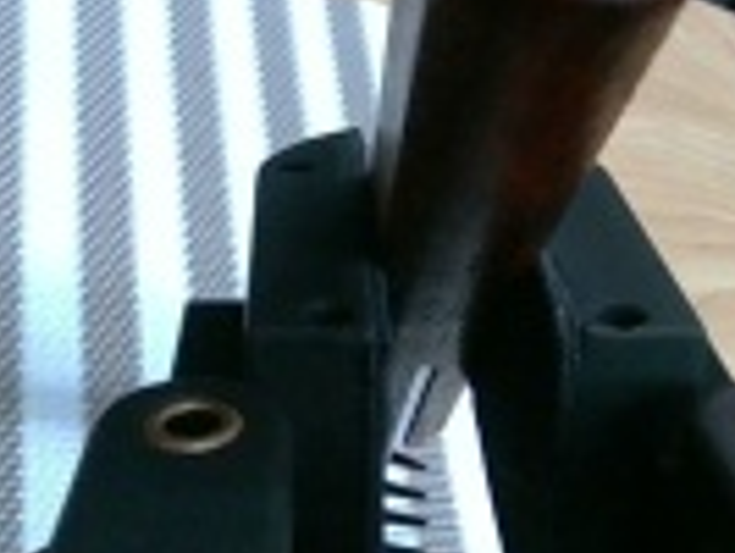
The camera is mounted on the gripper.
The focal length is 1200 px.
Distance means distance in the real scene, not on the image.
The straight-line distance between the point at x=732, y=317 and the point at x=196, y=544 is 29.3 cm.
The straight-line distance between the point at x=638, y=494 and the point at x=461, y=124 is 3.0 cm.
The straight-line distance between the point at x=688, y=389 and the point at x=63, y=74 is 19.0 cm.
